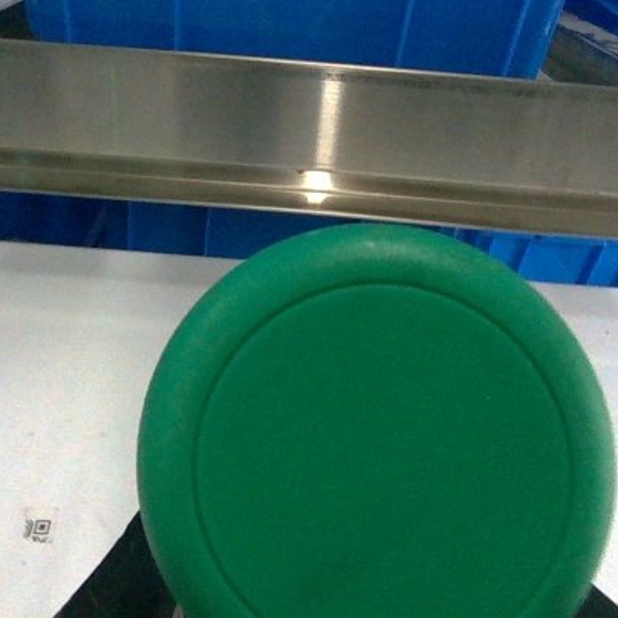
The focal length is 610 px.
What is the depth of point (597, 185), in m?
0.384
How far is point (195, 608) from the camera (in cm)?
6.3
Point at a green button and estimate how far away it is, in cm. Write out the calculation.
Position in the image: (375, 435)
Edges: (139, 434), (612, 434)
Size in pixels = 612 - 139 = 473 px
True size ≈ 5.1 cm
Depth = focal length × true size / size in pixels = 610 × 5.1 / 473 = 6.6 cm
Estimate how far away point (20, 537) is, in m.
0.322
